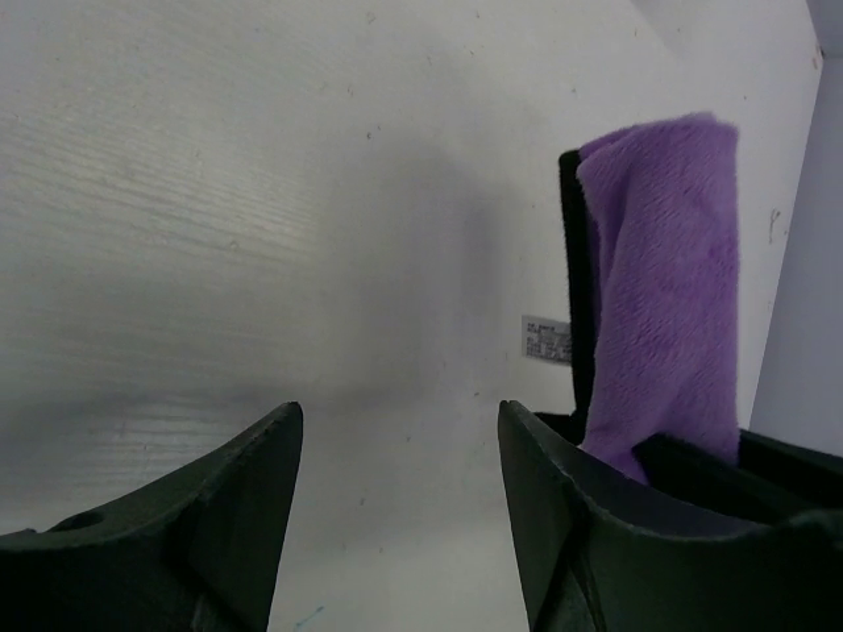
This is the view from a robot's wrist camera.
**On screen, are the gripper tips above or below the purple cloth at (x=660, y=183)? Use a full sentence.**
The gripper tips appear below the purple cloth at (x=660, y=183) in the picture.

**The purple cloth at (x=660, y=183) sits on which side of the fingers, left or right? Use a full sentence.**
With respect to the fingers, the purple cloth at (x=660, y=183) is located on the right.

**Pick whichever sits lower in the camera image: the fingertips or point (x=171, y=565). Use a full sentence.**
Point (x=171, y=565) is lower in the camera image.

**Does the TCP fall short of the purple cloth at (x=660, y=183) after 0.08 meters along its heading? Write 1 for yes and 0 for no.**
0

